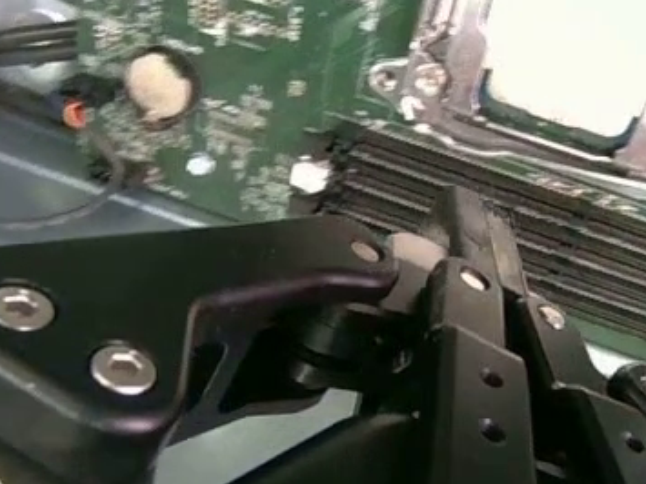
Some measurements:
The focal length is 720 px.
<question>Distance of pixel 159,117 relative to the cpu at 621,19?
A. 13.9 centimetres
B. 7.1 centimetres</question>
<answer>A.</answer>
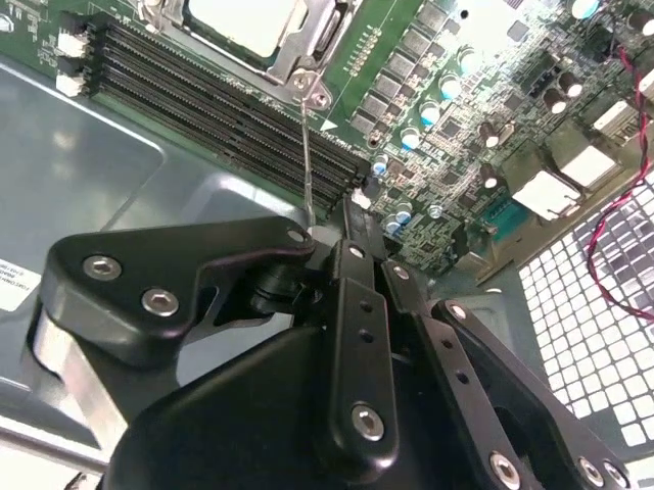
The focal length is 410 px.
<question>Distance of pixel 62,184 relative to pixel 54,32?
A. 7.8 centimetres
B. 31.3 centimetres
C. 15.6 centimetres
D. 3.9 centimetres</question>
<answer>A.</answer>
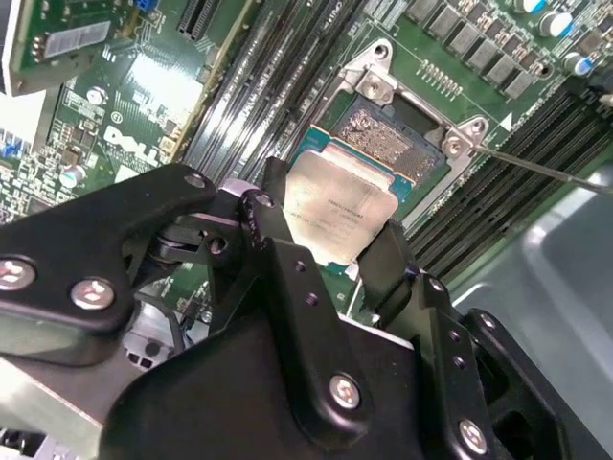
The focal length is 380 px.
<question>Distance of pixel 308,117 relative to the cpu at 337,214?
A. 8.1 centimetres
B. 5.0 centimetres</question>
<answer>B.</answer>
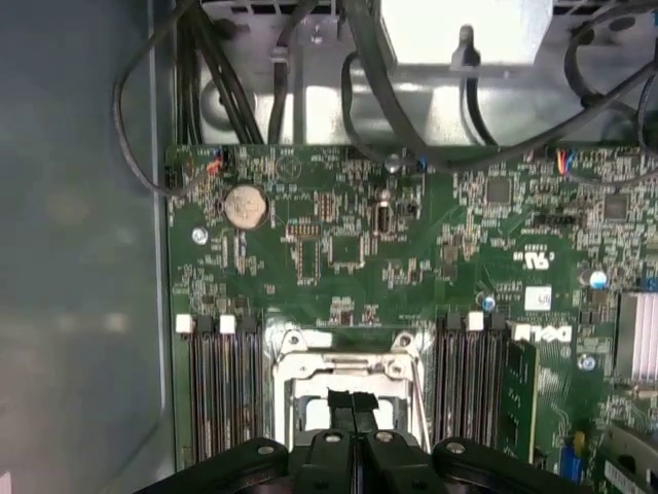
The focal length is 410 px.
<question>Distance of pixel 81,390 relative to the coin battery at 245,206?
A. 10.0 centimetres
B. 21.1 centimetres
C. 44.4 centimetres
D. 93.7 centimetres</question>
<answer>A.</answer>
